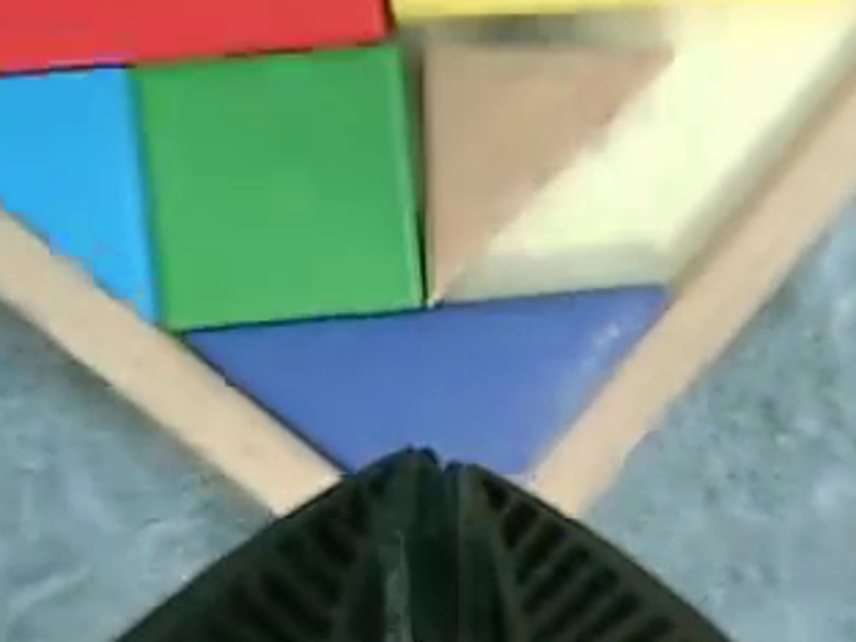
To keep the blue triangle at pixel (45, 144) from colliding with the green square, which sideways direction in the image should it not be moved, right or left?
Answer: right
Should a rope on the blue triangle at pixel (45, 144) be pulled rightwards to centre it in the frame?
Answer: yes
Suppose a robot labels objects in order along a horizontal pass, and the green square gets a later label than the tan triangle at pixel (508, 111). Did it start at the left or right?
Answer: right
